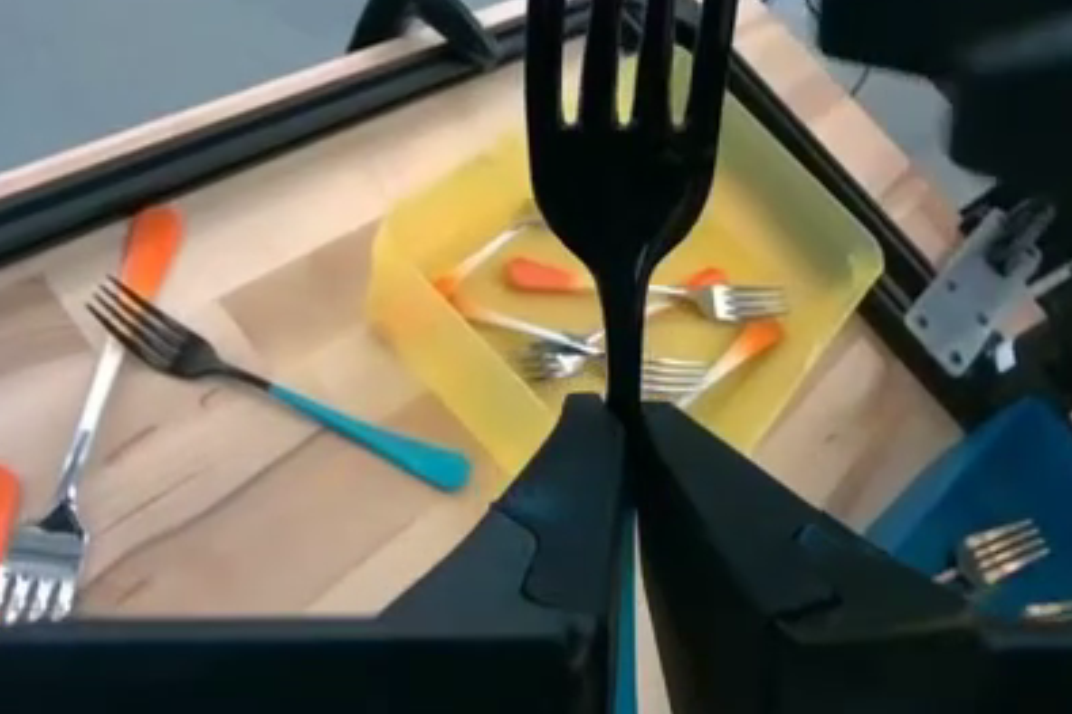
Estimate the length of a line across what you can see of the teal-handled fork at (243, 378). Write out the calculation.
Physical size ≈ 17.3 cm
Edge pixels: (94, 302), (459, 488)
Size in pixels = √((459 − 94)² + (488 − 302)²) = 410 px
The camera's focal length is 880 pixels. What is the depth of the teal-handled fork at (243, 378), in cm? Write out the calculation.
Depth = focal length × physical size / size in pixels = 880 × 17.3 / 410 = 37.1 cm
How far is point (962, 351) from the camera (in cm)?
56.5
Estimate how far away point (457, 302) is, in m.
0.441
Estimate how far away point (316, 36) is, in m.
1.654
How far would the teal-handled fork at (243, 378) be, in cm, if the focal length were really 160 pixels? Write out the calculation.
Depth = focal length × physical size / size in pixels = 160 × 17.3 / 410 = 6.8 cm
